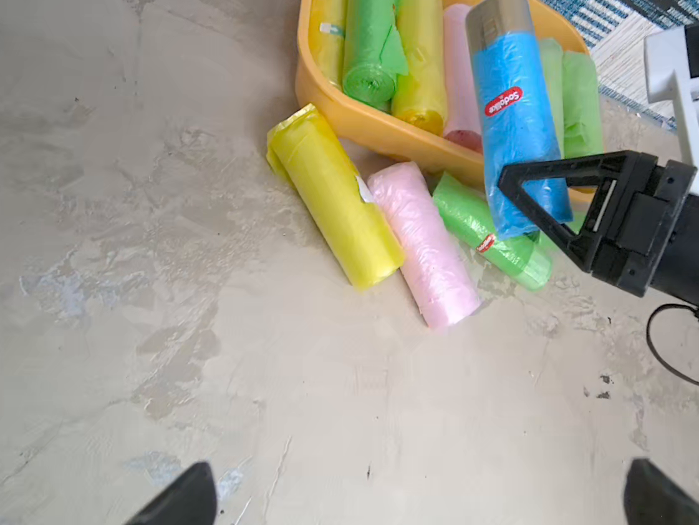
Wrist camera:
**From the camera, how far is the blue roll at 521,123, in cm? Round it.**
~26cm

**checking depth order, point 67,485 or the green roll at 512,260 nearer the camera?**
point 67,485

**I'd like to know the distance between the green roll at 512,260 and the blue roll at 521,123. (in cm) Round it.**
~15cm

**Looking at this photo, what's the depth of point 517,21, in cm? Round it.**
~28cm

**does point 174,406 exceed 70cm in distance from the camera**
no

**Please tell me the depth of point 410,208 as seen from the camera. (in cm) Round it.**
~34cm

